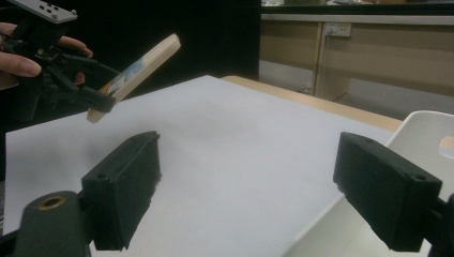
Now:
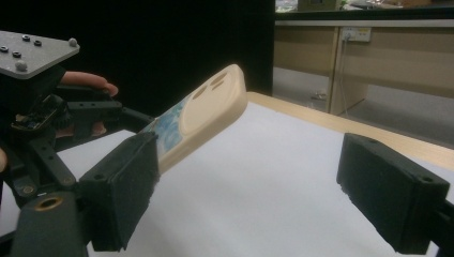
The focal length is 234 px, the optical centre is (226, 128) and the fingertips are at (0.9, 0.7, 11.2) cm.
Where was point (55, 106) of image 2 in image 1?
[57, 52]
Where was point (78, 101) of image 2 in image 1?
[69, 54]
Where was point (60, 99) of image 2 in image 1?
[59, 49]
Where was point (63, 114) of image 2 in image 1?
[60, 59]
